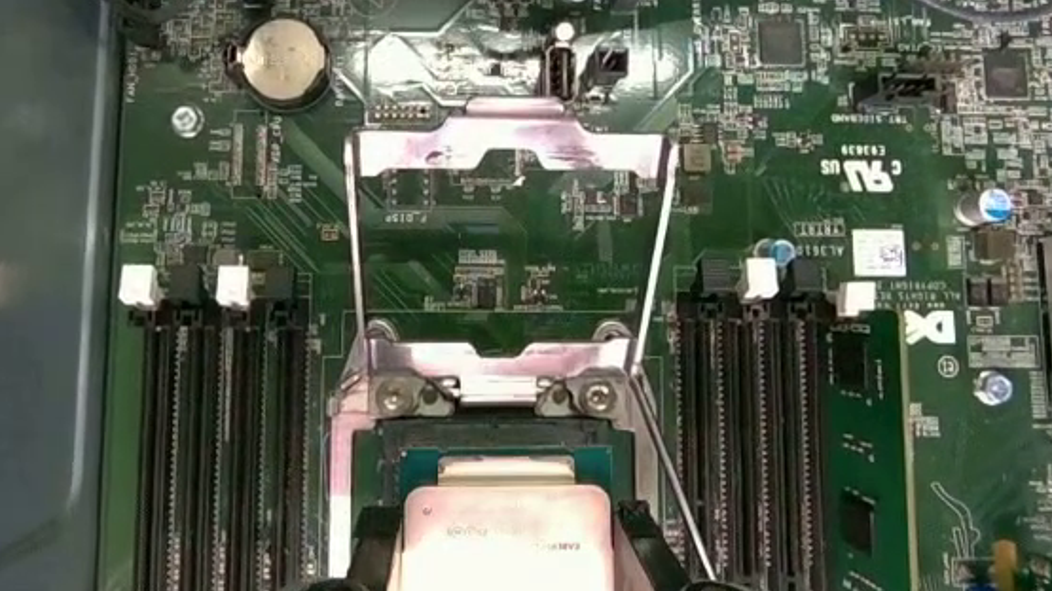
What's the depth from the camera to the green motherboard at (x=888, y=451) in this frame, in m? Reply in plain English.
In this image, the depth of the green motherboard at (x=888, y=451) is roughly 0.15 m.
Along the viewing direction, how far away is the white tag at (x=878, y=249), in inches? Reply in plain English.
The estimated depth of the white tag at (x=878, y=249) from the camera is 7 in.
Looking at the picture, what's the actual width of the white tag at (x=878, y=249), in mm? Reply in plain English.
From the image, the width of the white tag at (x=878, y=249) is estimated at 13 mm.
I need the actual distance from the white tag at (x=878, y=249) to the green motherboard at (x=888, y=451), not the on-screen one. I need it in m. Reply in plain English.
The straight-line distance between the white tag at (x=878, y=249) and the green motherboard at (x=888, y=451) is 0.05 m.
